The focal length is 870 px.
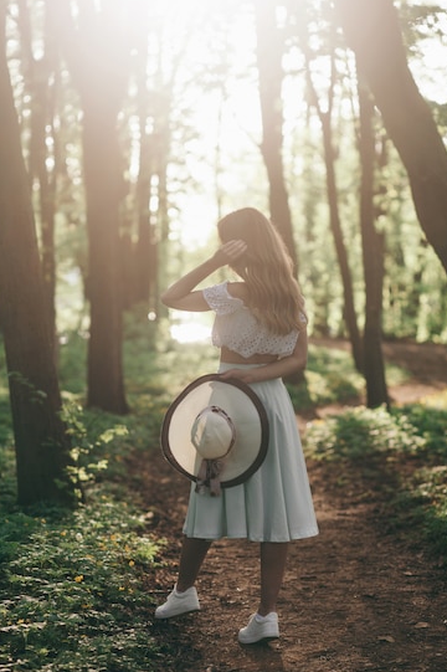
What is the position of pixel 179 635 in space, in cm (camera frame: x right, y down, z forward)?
(-27, 182, 528)

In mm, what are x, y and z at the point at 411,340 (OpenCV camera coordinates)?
(7913, 208, 36398)

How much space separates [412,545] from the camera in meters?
7.31

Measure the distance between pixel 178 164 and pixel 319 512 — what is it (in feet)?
63.0

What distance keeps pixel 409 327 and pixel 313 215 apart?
877 cm

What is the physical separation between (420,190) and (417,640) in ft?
12.7

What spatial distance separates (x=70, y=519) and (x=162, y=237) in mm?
29301

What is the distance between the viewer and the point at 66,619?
4.89 meters

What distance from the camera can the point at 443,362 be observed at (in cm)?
2700

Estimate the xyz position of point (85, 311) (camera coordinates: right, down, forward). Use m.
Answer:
(-5.70, -1.02, 35.68)

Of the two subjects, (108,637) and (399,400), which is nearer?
(108,637)

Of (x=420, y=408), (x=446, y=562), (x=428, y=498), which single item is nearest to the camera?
(x=446, y=562)

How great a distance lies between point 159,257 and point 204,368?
1826 cm

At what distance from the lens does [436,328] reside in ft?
120

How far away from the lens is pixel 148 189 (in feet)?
91.7

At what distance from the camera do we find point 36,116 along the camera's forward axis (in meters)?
17.2

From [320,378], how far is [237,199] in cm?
2774

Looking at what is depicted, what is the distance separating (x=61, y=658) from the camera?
4.44 metres

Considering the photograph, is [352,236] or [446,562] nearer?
[446,562]

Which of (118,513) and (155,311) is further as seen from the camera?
(155,311)

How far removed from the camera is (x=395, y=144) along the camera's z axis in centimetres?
747

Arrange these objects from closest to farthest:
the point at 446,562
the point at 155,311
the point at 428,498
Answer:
1. the point at 446,562
2. the point at 428,498
3. the point at 155,311

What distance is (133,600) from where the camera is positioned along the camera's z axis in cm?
559
